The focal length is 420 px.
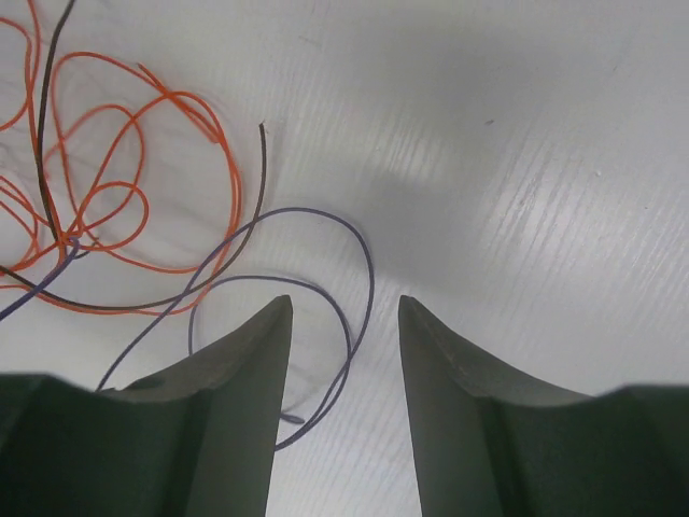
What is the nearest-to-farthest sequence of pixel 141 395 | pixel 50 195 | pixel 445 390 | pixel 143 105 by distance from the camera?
pixel 141 395 < pixel 445 390 < pixel 143 105 < pixel 50 195

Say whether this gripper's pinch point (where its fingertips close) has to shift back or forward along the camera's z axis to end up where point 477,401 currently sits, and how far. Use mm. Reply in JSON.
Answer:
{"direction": "back", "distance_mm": 86}

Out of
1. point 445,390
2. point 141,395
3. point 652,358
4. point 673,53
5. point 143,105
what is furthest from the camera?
point 143,105

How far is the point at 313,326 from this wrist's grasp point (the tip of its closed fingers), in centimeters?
6.9

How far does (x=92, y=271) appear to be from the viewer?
0.241 metres

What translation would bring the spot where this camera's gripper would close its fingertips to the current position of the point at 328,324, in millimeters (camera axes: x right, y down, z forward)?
(-7, 13, 63)

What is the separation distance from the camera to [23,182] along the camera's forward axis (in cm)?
23.7

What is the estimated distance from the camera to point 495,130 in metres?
0.173

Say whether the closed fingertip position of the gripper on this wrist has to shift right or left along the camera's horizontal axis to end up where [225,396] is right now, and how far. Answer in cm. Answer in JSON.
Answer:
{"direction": "left", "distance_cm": 2.0}

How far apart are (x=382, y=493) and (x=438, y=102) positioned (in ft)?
0.665

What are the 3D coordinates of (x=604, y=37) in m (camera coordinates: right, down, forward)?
(0.097, -0.085, 0.157)

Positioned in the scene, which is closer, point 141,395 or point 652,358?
point 141,395

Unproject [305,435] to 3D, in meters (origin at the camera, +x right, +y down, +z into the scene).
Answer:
(-0.023, 0.095, 0.233)

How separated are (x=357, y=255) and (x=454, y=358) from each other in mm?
113

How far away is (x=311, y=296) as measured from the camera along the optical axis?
21.1cm

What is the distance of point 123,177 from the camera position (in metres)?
0.221

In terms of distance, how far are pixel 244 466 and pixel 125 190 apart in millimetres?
186

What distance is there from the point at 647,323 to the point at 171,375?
0.617ft

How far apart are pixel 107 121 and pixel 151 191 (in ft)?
0.138

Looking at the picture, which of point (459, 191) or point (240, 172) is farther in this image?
point (240, 172)

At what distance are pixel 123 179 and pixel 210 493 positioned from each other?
0.646ft

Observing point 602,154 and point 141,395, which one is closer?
point 141,395

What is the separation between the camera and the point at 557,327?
18.6 centimetres

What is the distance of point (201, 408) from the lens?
61mm

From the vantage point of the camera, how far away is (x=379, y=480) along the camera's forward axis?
0.228m

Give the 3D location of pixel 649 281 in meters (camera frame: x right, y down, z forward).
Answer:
(0.126, 0.007, 0.172)

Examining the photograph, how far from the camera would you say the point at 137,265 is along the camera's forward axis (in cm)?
23.3
